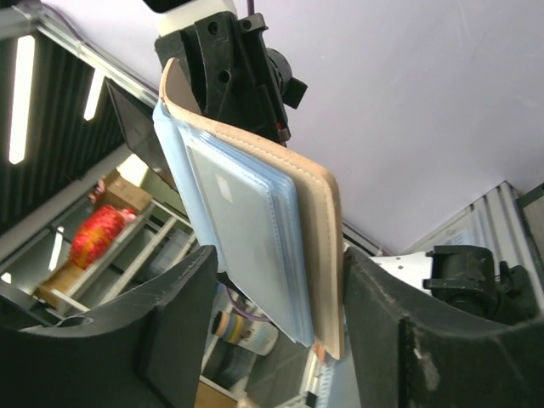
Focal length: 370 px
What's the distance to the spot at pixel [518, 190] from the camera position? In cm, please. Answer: Depth: 66.0 centimeters.
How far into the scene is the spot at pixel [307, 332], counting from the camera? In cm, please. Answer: Roughly 15.6 centimeters.
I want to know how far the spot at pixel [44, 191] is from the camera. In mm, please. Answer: Roughly 3891 millimeters from the viewpoint.
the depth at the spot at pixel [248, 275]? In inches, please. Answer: The camera is 7.1 inches from the spot at pixel [248, 275].
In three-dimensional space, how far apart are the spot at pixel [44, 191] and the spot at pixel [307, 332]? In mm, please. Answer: My estimate is 4437 millimeters.
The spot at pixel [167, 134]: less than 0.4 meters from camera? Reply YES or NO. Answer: YES.
